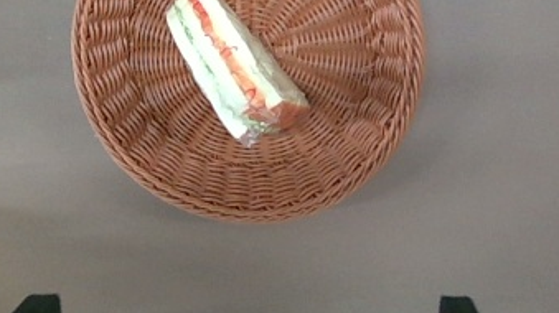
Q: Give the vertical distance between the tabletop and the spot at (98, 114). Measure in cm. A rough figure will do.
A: 5 cm
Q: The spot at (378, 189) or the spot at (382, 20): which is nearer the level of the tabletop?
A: The spot at (378, 189)
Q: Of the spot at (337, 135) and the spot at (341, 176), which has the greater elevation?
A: The spot at (341, 176)
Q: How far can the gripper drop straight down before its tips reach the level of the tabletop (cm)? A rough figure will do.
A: 43 cm
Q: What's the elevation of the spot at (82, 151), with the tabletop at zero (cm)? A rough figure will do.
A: 0 cm
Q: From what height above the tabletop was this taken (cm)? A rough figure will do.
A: 58 cm
